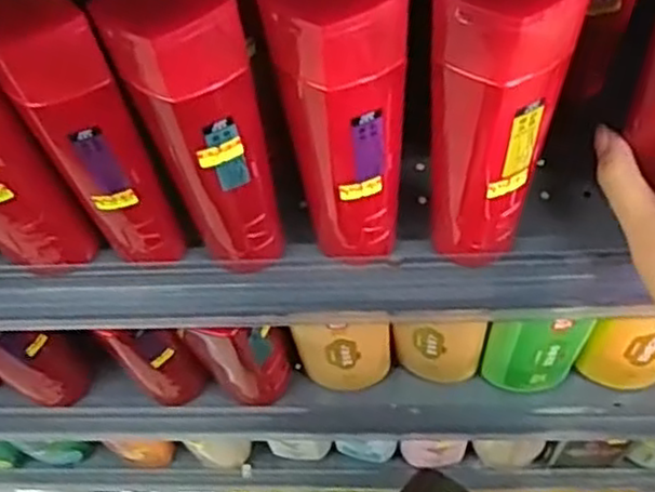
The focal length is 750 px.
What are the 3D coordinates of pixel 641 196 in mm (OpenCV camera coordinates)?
(162, -26, 391)

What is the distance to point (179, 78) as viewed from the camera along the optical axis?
0.308 metres

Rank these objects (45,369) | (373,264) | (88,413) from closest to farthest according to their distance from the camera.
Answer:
1. (373,264)
2. (45,369)
3. (88,413)

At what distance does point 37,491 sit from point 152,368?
683 mm

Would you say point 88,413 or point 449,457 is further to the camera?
point 449,457

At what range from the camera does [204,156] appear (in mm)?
350

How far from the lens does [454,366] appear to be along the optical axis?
2.331ft

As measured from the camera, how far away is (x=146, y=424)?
2.734ft

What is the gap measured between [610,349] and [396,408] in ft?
0.732

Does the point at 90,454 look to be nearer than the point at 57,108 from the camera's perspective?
No

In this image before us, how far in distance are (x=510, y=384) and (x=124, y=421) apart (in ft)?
1.369

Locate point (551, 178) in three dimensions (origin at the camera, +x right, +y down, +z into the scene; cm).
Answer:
(14.0, -4.2, 47.0)

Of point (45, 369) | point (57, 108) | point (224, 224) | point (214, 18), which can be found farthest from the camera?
point (45, 369)

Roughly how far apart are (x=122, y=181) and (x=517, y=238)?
0.745 feet

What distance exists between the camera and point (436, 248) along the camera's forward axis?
0.438 metres

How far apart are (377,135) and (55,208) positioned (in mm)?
188

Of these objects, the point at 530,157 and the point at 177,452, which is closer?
the point at 530,157

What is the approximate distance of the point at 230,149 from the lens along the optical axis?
354 millimetres

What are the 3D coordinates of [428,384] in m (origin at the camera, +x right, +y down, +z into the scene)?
(0.102, 0.140, 0.763)

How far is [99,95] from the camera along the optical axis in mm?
331

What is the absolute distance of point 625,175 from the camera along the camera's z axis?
40.1 cm

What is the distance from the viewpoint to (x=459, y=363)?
27.86 inches

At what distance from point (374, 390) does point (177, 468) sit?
1.503 feet
